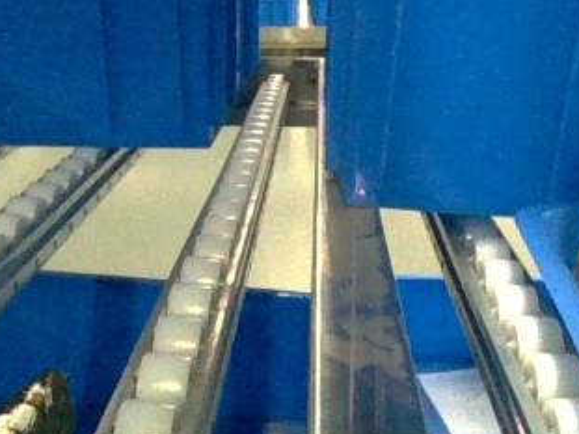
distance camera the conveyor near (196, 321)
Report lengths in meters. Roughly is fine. 0.38 meters
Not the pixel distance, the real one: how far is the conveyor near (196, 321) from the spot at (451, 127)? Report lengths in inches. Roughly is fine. 7 inches
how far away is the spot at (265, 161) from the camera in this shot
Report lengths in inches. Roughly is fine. 27 inches
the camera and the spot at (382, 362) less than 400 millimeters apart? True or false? true
